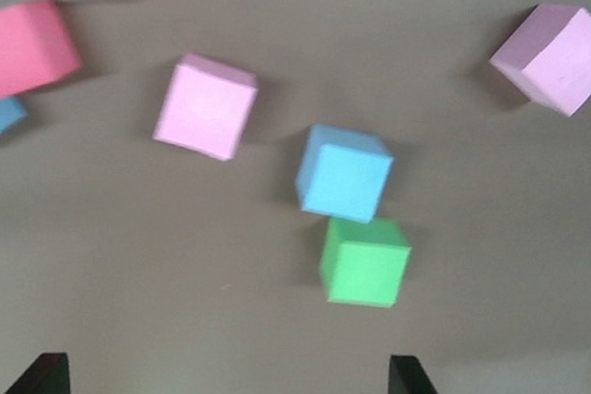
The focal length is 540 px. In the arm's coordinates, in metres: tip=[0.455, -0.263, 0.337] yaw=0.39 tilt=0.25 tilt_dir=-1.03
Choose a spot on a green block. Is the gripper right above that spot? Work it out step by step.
Green block: at (366, 263)
Spot straight below the gripper: (235, 141)
Error right in the picture ≈ 0.111 m
Error up in the picture ≈ -0.115 m
Picture right, in the arm's axes = (cos(yaw), sin(yaw)) = (cos(0.39), sin(0.39)) = (0.925, 0.380)
Picture up, in the arm's axes = (-sin(yaw), cos(yaw)) = (-0.380, 0.925)
Move = error right · picture right + error up · picture up = 0.111 · (0.925, 0.380) + (-0.115) · (-0.380, 0.925) = (0.146, -0.064) m
Target = tip + move = (0.455, -0.263) + (0.146, -0.064) = (0.601, -0.327) m
Length of the move = √(0.146² + (-0.064)²) = 0.159 m
Lined up (within 0.02 m)? 0.159 ≥ 0.02, so no
